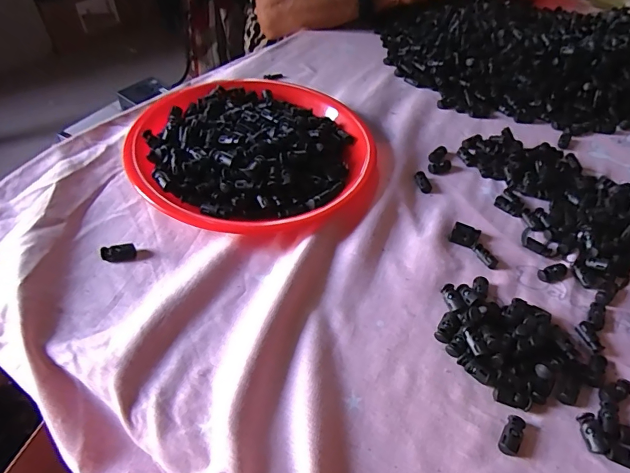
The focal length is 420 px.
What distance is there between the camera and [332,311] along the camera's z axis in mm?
356

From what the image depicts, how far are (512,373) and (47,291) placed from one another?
37.5cm

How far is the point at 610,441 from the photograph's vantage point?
0.281 metres

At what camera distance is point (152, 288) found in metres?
0.362

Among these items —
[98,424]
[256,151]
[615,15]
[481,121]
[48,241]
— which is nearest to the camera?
[98,424]

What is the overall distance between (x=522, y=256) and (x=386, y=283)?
0.146m

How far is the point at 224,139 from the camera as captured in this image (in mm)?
443

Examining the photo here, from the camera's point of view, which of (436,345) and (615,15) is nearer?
(436,345)

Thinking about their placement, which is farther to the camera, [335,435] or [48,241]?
[48,241]

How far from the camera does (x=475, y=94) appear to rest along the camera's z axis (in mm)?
583

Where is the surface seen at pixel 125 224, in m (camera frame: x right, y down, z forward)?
(-0.177, -0.010, 0.408)

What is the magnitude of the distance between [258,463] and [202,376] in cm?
7.8

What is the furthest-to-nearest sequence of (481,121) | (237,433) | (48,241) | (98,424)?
(481,121)
(48,241)
(98,424)
(237,433)

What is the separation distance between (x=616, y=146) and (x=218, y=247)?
526mm

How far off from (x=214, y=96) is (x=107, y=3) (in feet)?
4.147

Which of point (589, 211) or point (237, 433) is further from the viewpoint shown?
point (589, 211)

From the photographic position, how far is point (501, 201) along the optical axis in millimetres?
447

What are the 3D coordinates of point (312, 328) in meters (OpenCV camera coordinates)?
(-0.002, 0.076, 0.342)

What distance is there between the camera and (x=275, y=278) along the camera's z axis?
0.376m

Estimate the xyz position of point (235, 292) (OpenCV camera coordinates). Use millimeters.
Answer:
(-68, 49, 365)

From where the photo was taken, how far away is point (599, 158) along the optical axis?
1.688 feet

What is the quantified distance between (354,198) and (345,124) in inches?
4.96

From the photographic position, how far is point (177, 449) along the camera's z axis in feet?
0.917
